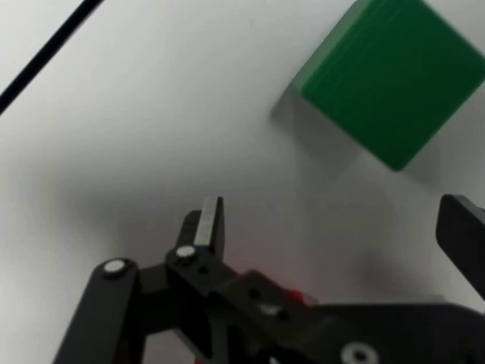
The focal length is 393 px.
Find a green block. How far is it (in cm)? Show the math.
Location: (397, 76)
Opposite edges: (340, 129), (441, 16)
Apparent size = √((441 - 340)² + (129 - 16)²) = 152 px
Physical size ≈ 5.0 cm
Depth = focal length × physical size / apparent size = 393 × 5.0 / 152 = 12.9 cm
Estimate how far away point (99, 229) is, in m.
0.209
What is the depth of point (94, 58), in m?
0.189
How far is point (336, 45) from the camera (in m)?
0.138
